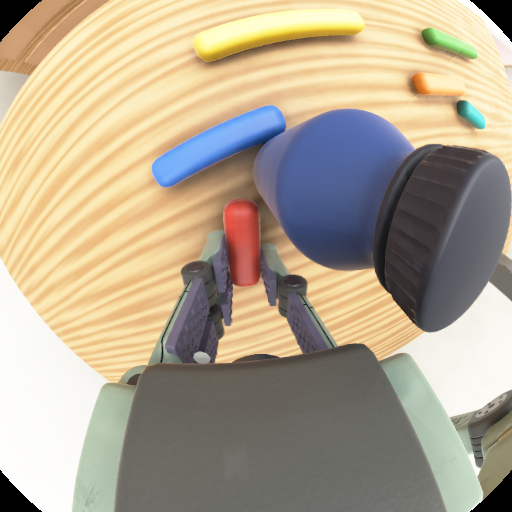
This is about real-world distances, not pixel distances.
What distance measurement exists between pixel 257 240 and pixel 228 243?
0.018 metres

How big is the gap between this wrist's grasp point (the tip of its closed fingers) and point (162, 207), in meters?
0.076

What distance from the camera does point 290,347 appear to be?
0.732 ft

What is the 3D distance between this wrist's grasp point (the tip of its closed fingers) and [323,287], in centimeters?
9.1

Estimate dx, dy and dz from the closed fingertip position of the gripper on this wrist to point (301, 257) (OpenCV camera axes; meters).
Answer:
(0.045, -0.007, 0.034)

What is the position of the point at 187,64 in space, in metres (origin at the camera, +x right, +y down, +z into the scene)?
(-0.047, -0.132, 0.088)

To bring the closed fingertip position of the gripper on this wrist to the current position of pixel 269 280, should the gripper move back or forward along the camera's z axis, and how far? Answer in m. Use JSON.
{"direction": "back", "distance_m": 0.029}

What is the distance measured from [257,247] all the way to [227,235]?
20 millimetres

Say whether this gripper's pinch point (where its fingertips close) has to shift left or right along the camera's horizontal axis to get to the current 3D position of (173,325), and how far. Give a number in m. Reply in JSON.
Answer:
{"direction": "left", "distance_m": 0.020}

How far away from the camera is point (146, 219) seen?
0.452ft

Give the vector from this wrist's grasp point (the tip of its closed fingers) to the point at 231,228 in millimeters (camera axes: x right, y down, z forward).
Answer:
(-7, -24, -17)

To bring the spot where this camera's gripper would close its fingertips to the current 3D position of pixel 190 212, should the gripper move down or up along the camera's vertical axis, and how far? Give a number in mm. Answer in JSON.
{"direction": "up", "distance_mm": 40}

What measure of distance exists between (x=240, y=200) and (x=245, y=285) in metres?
0.056

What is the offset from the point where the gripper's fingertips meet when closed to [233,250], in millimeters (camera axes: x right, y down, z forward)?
(-7, -12, -10)

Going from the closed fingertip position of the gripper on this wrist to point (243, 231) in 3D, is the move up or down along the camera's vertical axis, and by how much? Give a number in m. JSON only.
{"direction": "up", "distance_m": 0.023}

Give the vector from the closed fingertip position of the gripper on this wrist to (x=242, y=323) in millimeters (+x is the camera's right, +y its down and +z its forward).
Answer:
(-7, 60, 63)

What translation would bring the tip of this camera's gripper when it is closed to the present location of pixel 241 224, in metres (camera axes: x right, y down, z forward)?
(-0.001, -0.026, -0.018)

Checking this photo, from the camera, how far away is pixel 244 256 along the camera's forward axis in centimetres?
12.4

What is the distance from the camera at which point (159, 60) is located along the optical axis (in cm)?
8.2

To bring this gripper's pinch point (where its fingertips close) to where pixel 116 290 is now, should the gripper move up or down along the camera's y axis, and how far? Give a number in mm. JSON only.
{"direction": "down", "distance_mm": 26}
